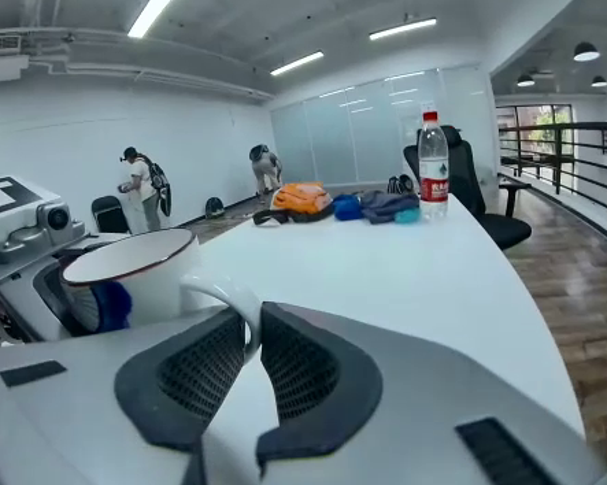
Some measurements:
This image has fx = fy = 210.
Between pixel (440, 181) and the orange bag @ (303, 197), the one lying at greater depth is the orange bag @ (303, 197).
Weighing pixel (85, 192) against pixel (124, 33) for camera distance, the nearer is pixel (124, 33).
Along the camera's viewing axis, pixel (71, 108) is 139cm out.
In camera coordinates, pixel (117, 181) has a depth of 230cm.
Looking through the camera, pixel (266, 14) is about 240cm away.
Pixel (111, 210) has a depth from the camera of 222cm.
